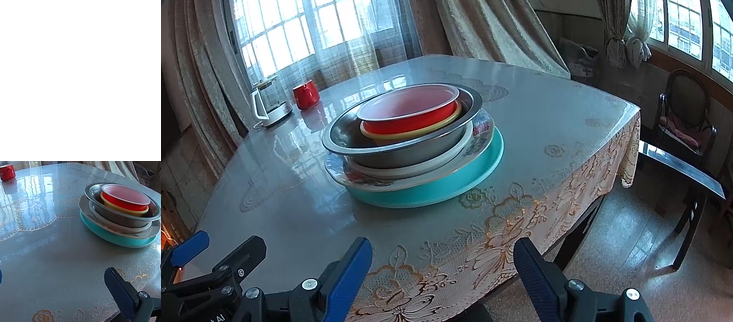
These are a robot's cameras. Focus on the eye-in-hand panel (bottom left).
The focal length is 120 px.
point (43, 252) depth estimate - 0.211 m.
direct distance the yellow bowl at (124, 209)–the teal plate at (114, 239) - 0.059 m.
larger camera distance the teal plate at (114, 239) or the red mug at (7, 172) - The red mug.
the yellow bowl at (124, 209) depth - 0.221 m.
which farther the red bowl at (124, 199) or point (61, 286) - The red bowl at (124, 199).
